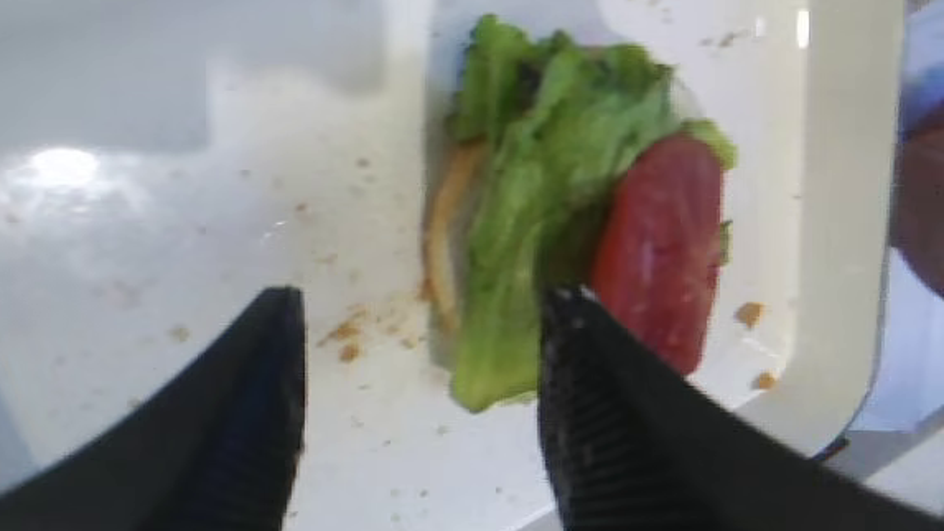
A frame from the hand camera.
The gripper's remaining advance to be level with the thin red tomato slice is 5.3 centimetres.
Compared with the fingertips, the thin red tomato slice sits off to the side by 5.1 centimetres to the right.
